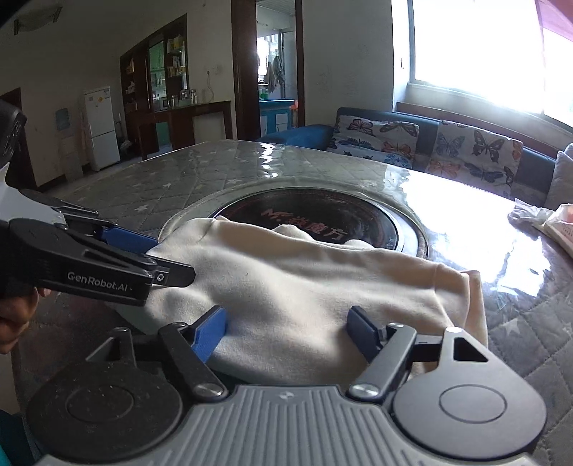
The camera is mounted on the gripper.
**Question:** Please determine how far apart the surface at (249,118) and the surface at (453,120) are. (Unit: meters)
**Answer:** 2.072 meters

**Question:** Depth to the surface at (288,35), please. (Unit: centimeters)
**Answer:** 325.1 centimeters

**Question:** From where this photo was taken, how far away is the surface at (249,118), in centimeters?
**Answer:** 268.7 centimeters

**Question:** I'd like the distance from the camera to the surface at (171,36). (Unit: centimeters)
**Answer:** 253.0 centimeters

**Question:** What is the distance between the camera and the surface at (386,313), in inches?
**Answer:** 5.8 inches

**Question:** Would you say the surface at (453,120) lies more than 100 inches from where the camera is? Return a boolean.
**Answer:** False

